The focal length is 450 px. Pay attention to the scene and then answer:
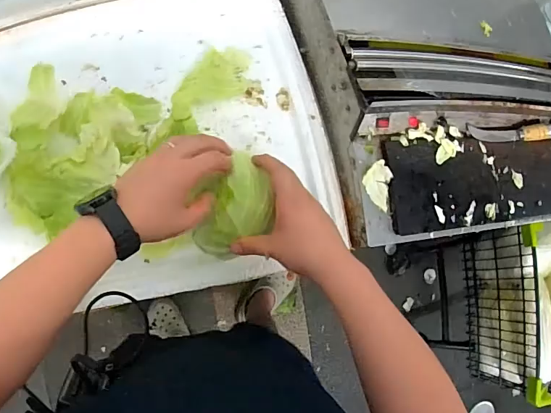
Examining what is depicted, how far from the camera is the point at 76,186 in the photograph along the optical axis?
1.773 feet

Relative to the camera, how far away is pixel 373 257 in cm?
157.6

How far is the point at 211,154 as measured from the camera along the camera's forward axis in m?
0.454

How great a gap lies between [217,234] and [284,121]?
9.99 inches

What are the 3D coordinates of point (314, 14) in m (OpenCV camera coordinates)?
(0.073, -0.267, 0.588)

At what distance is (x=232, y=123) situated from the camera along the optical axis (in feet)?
2.113

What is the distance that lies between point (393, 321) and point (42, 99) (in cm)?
53.3

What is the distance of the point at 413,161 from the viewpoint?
0.600m

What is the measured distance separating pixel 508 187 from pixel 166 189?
0.546 meters

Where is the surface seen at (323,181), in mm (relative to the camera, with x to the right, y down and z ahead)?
(71, -36, 642)

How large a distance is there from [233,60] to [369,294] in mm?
408

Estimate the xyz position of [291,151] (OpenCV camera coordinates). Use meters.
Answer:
(0.026, -0.082, 0.675)

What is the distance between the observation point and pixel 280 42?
2.186ft

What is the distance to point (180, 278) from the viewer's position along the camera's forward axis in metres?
0.569

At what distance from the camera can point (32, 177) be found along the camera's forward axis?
1.735 feet

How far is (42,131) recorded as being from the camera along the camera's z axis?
541 millimetres

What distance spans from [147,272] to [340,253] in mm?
271

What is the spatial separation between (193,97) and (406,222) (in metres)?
0.342
